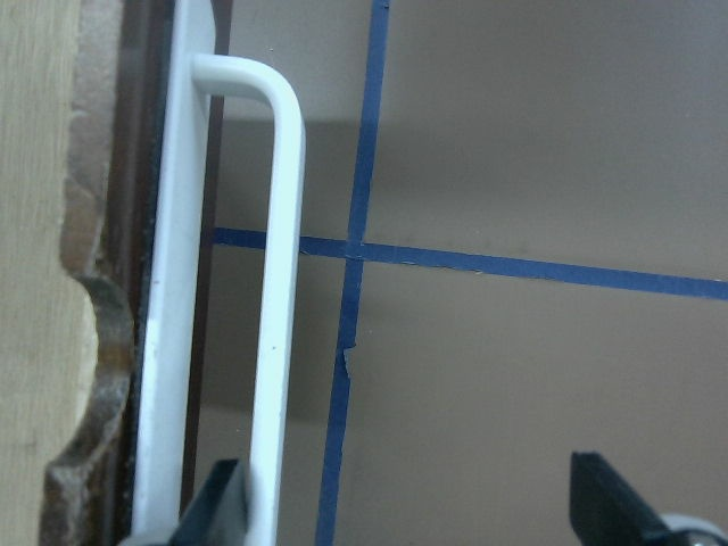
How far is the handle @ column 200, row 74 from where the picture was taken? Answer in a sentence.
That's 0.144 meters.
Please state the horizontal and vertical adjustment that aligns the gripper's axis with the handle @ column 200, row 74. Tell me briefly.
Approximately 0.057 meters to the left and 0.115 meters up.
